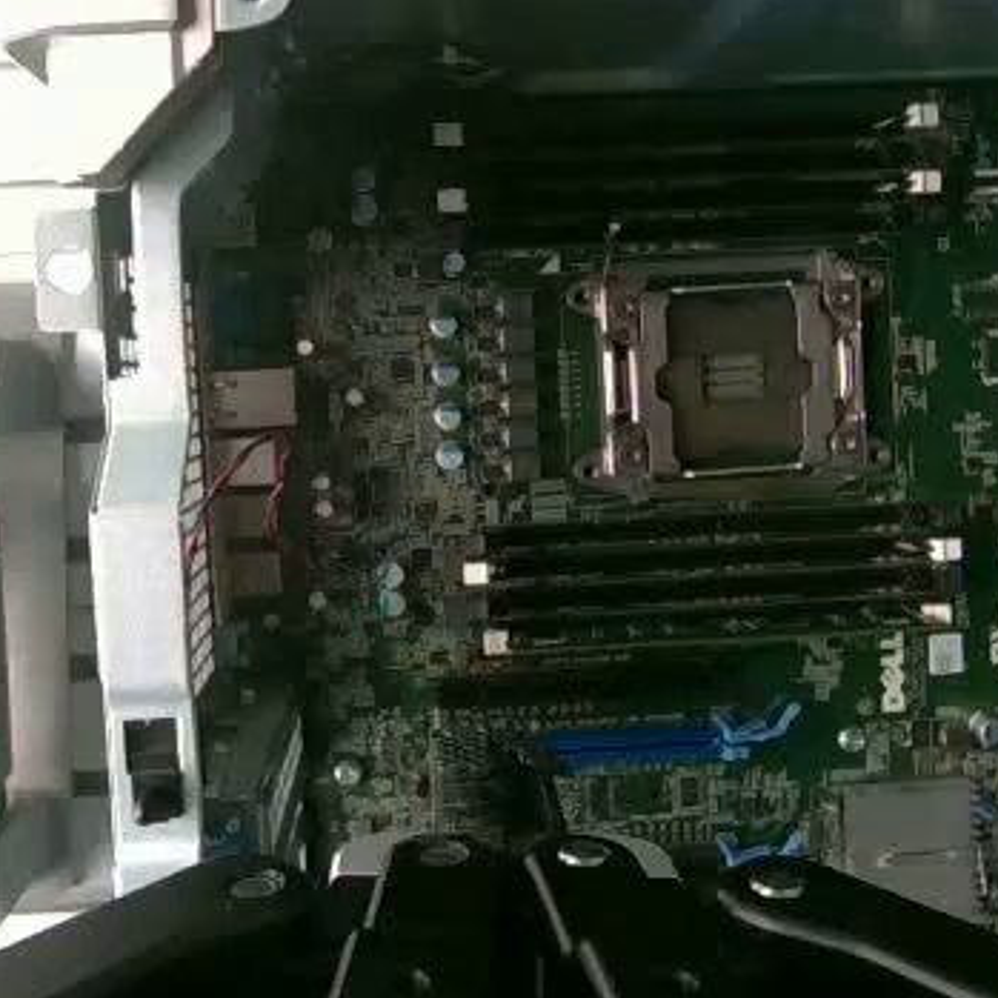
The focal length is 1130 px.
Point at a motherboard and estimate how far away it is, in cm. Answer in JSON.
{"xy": [707, 473], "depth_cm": 35.9}
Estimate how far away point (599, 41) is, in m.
0.308
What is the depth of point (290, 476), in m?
0.353
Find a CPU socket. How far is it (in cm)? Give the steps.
Location: (733, 358)
Edges: (601, 379), (861, 371)
Size in pixels = √((861 - 601)² + (379 - 371)²) = 260 px
True size ≈ 8.4 cm
Depth = focal length × true size / size in pixels = 1130 × 8.4 / 260 = 36.5 cm
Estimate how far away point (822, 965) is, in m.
0.093
